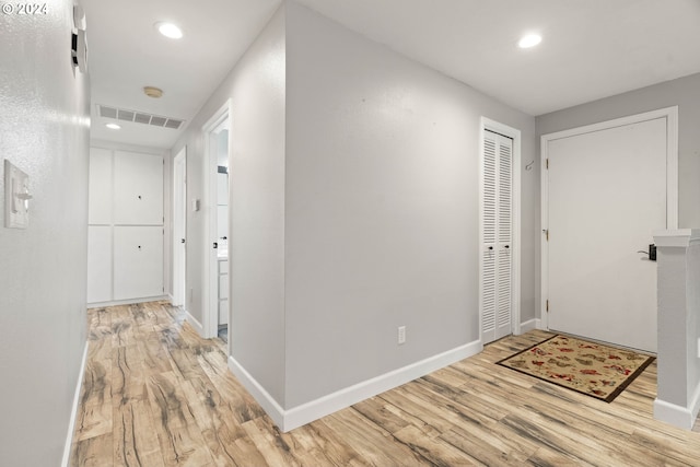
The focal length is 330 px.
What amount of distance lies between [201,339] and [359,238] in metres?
2.32

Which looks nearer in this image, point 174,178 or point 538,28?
point 538,28

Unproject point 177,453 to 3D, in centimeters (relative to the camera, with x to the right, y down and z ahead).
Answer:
(-90, 115, 174)

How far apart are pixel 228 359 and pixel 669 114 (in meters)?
4.55

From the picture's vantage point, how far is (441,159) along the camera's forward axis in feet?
9.45

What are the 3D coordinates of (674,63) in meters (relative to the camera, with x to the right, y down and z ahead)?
(2.71, -1.42, 2.79)

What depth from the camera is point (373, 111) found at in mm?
2381

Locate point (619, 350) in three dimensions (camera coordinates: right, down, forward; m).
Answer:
(2.66, 1.16, 3.29)

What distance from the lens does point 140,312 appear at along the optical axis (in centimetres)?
473

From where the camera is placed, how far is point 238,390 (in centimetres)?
243

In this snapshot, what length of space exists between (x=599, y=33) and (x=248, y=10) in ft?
7.94

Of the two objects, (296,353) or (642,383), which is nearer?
(296,353)

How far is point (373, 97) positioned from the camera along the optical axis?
7.80 feet

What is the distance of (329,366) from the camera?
2146mm

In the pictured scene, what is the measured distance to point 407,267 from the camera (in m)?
2.61

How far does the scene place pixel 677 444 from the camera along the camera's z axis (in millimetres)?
1833

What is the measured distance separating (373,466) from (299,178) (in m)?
1.59

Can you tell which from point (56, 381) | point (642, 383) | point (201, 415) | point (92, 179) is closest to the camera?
point (56, 381)

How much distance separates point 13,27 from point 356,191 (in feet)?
5.74

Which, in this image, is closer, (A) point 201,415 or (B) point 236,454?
(B) point 236,454

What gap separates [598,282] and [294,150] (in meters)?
3.48

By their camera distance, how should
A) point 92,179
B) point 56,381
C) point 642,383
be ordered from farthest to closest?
point 92,179 > point 642,383 > point 56,381

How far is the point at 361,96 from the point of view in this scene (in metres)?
2.31
